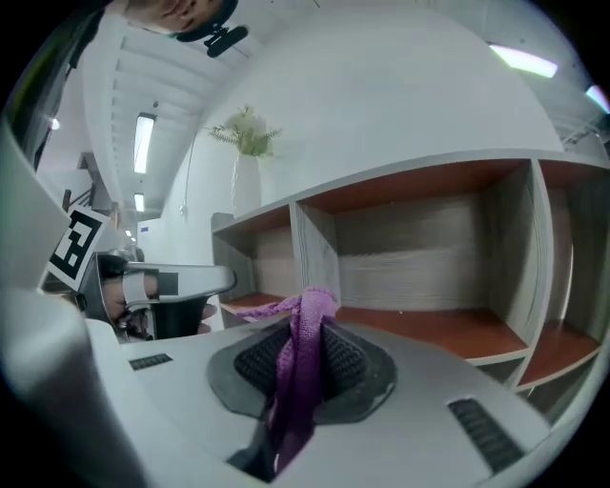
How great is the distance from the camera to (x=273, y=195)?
414 mm

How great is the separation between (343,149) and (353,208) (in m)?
0.15

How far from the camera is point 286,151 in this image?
382 millimetres

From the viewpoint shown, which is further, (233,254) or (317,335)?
(233,254)

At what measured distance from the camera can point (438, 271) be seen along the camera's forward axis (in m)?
0.20

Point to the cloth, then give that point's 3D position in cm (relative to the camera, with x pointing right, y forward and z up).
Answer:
(304, 366), at (-0.1, 8.4, -8.7)

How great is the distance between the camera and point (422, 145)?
19.7 centimetres

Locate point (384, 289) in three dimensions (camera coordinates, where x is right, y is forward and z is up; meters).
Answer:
(0.152, 0.252, -0.088)

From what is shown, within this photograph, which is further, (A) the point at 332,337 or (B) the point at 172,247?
(B) the point at 172,247

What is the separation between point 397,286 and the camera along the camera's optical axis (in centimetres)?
23.8

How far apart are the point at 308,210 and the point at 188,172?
151.7 cm

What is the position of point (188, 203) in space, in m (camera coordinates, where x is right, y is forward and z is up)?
(-0.977, 0.975, 0.337)

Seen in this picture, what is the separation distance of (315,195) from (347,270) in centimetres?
18.2

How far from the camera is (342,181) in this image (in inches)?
6.20

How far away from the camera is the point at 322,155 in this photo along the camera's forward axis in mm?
318

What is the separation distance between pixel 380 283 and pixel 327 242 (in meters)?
0.13

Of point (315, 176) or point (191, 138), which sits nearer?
point (315, 176)

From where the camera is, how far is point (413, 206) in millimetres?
219
